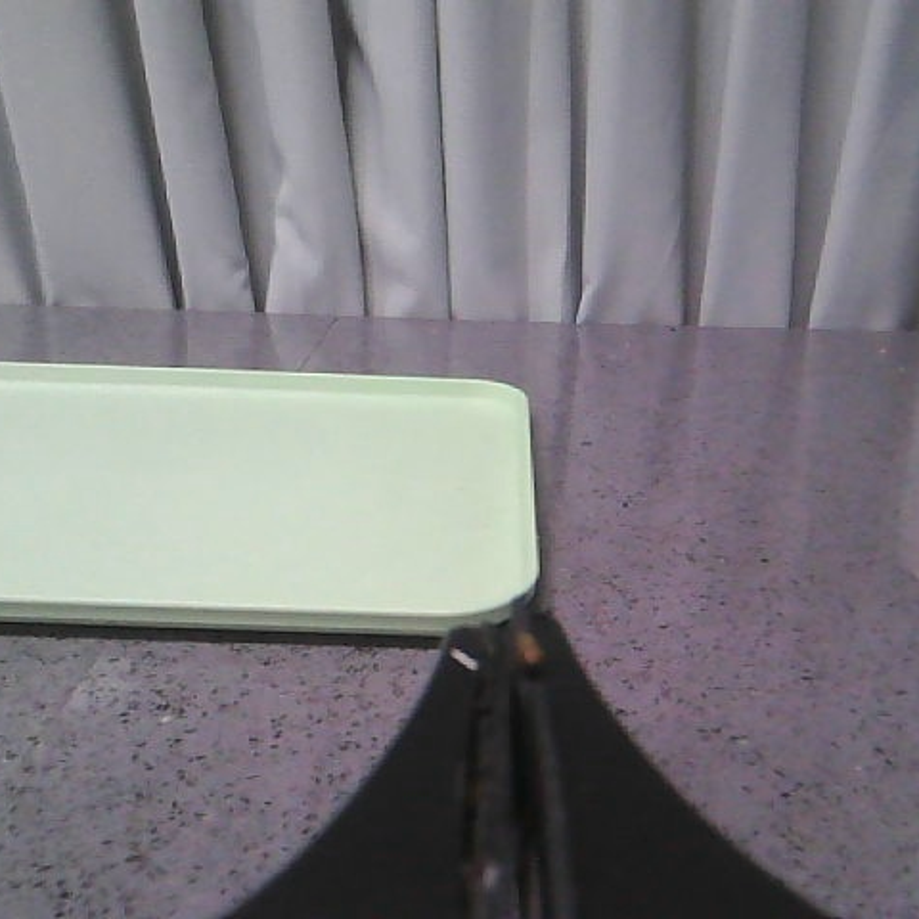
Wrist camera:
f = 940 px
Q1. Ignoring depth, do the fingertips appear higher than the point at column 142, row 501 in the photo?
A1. no

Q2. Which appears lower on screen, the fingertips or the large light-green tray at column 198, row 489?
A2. the fingertips

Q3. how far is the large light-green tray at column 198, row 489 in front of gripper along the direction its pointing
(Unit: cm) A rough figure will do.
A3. about 29 centimeters

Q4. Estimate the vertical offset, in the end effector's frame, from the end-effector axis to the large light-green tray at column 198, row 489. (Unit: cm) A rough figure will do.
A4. down by 10 centimeters

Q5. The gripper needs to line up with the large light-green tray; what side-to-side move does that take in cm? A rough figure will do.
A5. left by 13 centimeters

